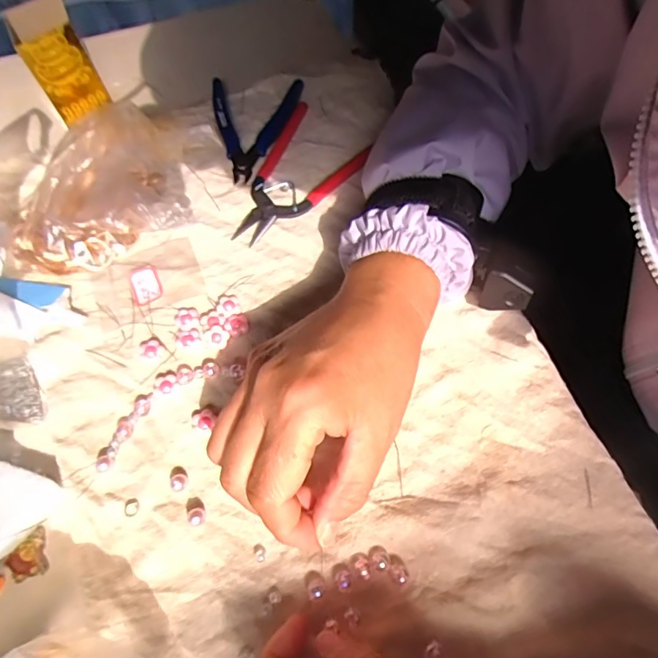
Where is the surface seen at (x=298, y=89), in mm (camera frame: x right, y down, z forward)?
(-26, -212, 429)

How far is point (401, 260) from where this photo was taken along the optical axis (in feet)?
0.886

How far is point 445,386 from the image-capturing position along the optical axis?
0.959ft

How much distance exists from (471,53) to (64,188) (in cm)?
29.0

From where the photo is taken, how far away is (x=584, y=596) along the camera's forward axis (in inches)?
9.26

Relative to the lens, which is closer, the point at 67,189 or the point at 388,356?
the point at 388,356

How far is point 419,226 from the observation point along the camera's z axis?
0.272 metres

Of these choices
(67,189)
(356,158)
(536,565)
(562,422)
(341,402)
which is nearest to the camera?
(341,402)

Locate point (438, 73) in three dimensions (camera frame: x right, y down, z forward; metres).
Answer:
(0.076, -0.175, 0.327)

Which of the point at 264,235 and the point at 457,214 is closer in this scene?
the point at 457,214

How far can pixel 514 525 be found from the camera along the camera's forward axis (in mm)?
255

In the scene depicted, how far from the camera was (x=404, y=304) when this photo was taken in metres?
0.257

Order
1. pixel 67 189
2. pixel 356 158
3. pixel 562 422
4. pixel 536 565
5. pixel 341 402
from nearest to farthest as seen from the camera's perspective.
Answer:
pixel 341 402, pixel 536 565, pixel 562 422, pixel 67 189, pixel 356 158

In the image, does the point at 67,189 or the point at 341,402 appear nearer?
the point at 341,402

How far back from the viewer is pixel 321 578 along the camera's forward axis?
9.81 inches

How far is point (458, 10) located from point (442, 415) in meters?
0.880

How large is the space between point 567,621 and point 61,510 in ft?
0.871

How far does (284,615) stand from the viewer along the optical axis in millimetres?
242

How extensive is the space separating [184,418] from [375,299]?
0.136 m

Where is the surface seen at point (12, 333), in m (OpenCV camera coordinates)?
(-0.197, 0.003, 0.314)

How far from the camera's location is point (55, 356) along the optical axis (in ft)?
1.031

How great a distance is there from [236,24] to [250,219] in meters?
0.314

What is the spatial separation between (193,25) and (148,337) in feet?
1.248
